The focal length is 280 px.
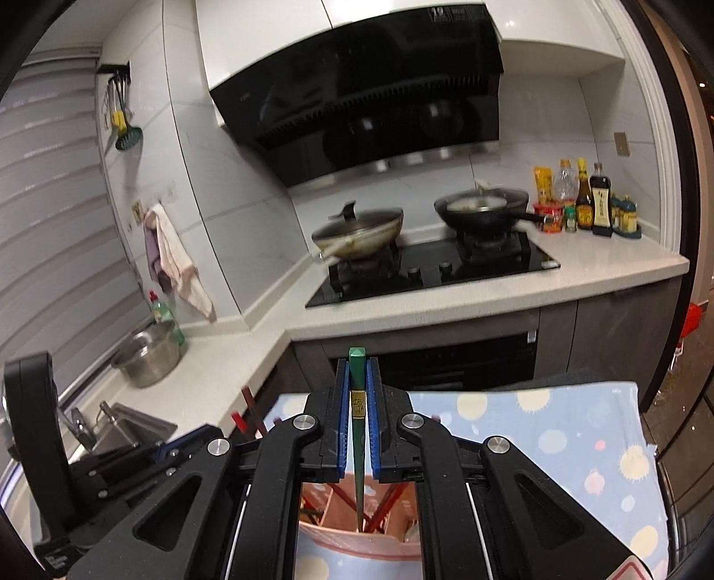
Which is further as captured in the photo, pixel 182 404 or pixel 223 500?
pixel 182 404

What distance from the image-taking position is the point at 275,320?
2.644ft

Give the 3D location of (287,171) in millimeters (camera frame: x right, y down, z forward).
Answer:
(-288, -515, 1003)

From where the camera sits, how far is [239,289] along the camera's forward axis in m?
0.78

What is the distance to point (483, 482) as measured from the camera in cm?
6.0

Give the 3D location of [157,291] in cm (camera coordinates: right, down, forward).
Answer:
(-72.4, -3.0, 80.2)

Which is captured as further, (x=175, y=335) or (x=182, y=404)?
(x=175, y=335)

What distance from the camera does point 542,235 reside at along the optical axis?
0.84 metres

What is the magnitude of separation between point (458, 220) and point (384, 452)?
0.81 m

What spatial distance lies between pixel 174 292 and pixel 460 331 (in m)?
0.90

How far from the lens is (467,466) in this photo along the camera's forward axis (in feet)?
0.21

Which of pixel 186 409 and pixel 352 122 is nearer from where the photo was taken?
pixel 186 409

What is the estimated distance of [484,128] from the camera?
785mm

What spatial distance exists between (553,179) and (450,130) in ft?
1.64

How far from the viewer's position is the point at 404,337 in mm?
689

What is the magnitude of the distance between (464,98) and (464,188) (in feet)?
1.27

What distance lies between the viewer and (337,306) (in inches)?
30.71

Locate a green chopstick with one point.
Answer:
(357,428)
